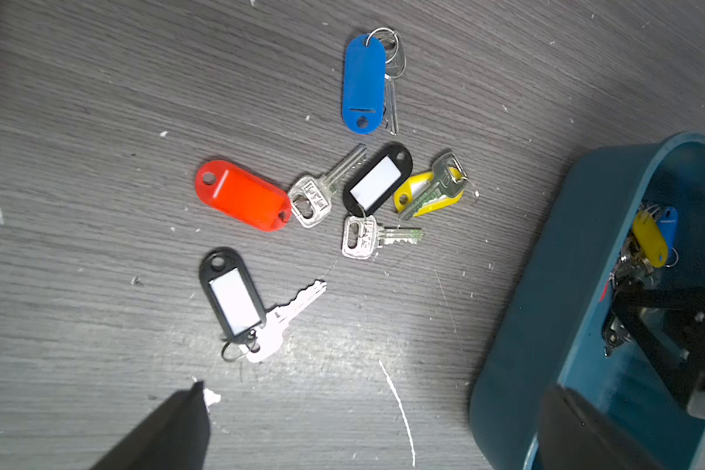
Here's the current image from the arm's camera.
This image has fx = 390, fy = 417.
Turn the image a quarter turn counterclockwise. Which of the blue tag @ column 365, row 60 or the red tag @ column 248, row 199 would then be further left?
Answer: the blue tag
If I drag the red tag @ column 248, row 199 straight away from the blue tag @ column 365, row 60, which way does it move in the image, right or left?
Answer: left
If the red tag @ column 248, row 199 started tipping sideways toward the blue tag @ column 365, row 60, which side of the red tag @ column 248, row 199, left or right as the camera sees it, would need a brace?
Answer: right
